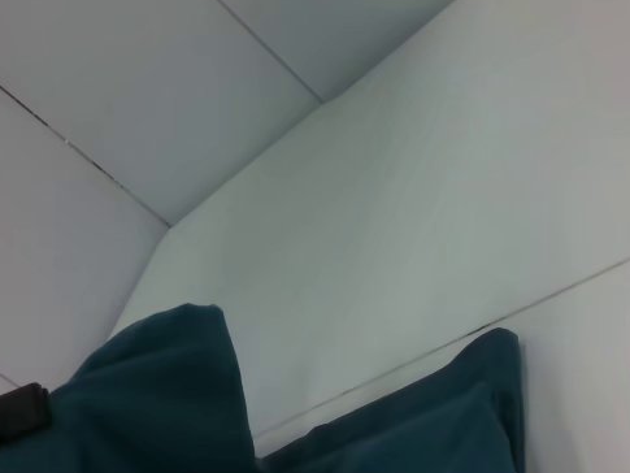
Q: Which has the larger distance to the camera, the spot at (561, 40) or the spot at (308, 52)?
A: spot at (308, 52)
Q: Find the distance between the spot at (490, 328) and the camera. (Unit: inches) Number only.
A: 18.5
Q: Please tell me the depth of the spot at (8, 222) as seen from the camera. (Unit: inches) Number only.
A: 43.7
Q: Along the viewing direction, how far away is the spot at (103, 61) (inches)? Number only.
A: 43.1
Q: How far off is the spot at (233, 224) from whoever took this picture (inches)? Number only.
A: 41.8
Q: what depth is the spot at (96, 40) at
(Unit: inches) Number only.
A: 42.3
